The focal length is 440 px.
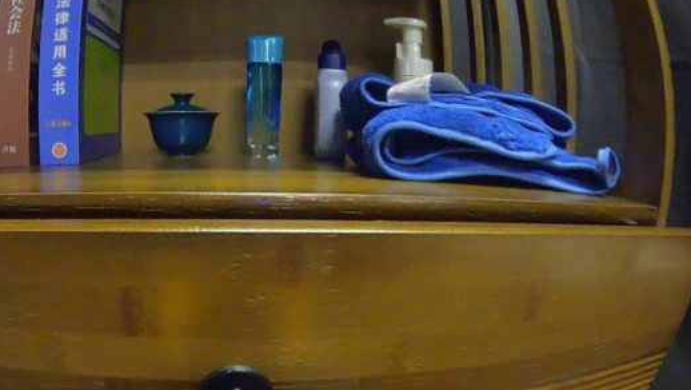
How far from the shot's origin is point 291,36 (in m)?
0.53

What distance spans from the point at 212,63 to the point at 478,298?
46.7cm

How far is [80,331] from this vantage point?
13.1cm

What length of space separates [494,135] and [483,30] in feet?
0.99

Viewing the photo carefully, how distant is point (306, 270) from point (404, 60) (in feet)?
1.32

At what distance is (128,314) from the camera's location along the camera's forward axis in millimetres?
135

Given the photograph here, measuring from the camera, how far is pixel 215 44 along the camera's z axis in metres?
0.51

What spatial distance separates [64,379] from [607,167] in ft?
1.10

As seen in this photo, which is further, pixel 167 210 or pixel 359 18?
pixel 359 18

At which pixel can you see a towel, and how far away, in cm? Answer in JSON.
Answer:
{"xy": [472, 136], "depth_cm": 25.5}

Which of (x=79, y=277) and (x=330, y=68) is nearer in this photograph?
(x=79, y=277)

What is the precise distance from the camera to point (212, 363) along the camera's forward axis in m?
0.15

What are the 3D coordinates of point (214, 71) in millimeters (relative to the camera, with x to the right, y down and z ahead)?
(-156, -181, 513)

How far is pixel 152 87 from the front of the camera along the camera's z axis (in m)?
0.49

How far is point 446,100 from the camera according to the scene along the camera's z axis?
0.960ft

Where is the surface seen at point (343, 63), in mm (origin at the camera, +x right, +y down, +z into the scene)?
(4, -163, 456)

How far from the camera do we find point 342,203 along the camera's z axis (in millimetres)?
168

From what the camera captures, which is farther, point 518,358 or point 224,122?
point 224,122

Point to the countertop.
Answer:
(206,188)
